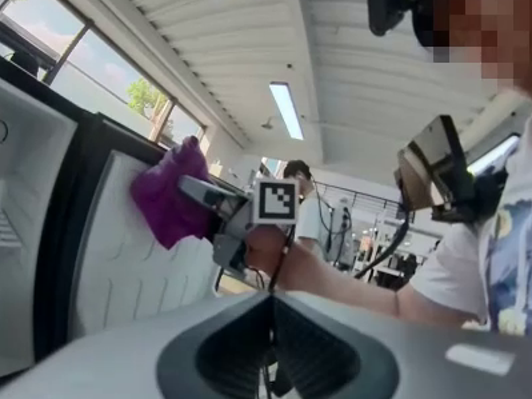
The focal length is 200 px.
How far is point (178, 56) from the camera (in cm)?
221.6
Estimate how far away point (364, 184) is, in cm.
358.3
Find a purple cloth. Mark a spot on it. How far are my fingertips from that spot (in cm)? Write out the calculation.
Where the fingertips would meet: at (279, 286), depth: about 11.0 cm
Purple cloth: at (174, 216), depth: about 29.5 cm
Ahead = object depth - fingertip depth = 29.5 - 11.0 = 18.5 cm
Right of the fingertips: about -15.0 cm
Down from the fingertips: about -1.8 cm
Straight-line distance = sqrt(ahead^2 + right^2 + down^2) = sqrt(18.5^2 + (-15.0)^2 + (-1.8)^2) = 23.9 cm
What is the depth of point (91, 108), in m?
1.825
